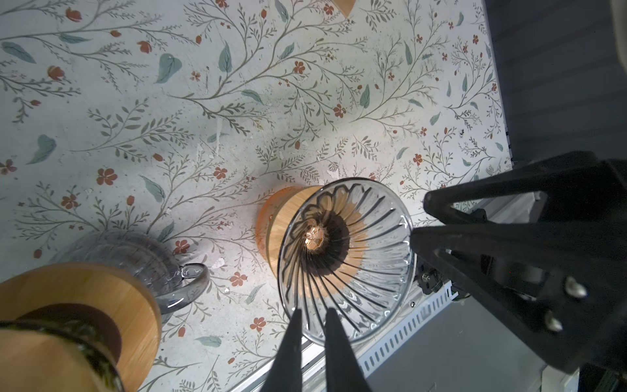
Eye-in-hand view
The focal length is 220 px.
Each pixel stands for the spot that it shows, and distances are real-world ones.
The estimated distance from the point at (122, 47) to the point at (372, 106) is 30.4 cm.
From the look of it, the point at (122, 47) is 21.9 cm from the camera.
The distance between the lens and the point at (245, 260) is 27.6 cm.
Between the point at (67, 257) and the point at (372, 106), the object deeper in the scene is the point at (372, 106).
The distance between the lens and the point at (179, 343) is 25.2 cm.
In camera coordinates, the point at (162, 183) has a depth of 23.8 cm.
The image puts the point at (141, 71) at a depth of 22.6 cm.
